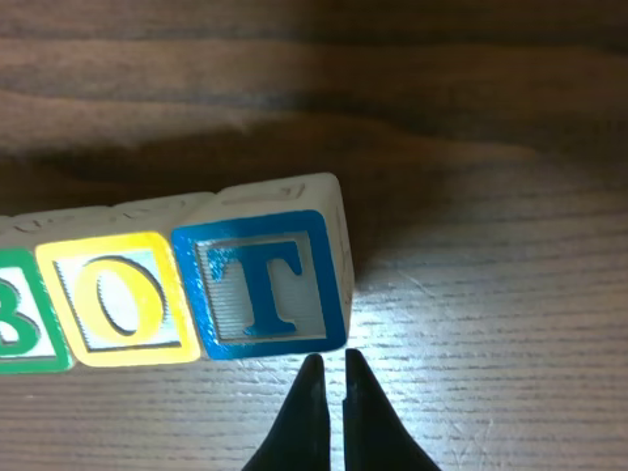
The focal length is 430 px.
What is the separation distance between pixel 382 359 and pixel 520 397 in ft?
0.13

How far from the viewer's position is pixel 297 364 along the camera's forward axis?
0.405ft

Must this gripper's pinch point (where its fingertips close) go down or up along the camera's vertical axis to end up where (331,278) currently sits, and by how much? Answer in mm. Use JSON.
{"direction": "up", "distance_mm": 27}

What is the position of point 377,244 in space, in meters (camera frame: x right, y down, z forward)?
(0.016, 0.002, 0.108)

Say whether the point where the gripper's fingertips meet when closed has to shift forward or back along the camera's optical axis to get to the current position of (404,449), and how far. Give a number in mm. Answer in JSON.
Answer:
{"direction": "back", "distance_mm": 37}

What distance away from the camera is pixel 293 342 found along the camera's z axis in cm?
8.5

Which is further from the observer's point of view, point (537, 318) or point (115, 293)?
point (537, 318)

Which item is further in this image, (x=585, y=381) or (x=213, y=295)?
(x=585, y=381)

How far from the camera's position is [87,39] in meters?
0.10

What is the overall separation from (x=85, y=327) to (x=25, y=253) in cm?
1.9

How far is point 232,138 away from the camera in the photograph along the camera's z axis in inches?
4.07

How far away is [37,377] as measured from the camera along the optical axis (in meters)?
0.14

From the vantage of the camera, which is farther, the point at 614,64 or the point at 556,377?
the point at 556,377

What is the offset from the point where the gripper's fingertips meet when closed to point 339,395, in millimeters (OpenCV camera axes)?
(6, 13, 30)

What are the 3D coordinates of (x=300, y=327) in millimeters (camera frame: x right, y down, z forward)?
(-3, 18, 83)

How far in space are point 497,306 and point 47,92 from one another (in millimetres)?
126

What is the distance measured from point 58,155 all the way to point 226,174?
1.79 inches

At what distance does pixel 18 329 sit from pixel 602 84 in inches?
5.39

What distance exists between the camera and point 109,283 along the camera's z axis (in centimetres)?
8.6

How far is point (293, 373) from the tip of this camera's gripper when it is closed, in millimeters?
31

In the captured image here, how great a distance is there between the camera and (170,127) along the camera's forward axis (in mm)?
105

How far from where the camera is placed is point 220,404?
13.2cm

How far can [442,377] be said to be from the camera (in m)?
0.12

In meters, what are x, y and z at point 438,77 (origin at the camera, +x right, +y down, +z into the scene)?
(0.028, -0.035, 0.093)
